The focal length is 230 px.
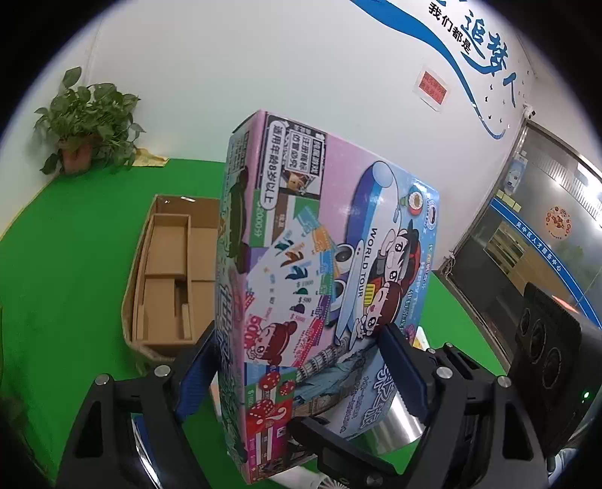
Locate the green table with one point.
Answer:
[63,263]

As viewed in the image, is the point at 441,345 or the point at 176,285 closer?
the point at 176,285

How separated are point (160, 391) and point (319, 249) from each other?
75 millimetres

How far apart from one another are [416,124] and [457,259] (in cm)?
178.0

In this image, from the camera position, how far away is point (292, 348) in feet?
0.28

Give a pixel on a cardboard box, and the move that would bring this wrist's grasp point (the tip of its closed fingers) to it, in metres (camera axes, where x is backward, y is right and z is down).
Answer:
(169, 278), offset (-0.181, -0.199, -0.006)

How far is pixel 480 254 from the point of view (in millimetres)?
1929

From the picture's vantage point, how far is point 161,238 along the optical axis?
13.82 inches

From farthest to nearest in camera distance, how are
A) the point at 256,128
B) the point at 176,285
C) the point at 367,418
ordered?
the point at 176,285, the point at 367,418, the point at 256,128

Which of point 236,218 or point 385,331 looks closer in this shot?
point 236,218

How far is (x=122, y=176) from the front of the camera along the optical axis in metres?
0.55

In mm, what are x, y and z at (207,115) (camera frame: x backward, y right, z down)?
(-698, -351, -539)

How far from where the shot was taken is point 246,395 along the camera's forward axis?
78 millimetres

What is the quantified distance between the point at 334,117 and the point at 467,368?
1062 mm

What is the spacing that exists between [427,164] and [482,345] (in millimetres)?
1182

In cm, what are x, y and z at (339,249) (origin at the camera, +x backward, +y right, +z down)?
(-8.6, 1.5, -0.4)

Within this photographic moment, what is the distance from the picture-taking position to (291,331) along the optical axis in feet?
0.27

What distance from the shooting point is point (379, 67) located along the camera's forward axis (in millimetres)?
750

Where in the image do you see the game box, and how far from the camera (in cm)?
(320, 271), 8.3 cm

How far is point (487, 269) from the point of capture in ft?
6.11
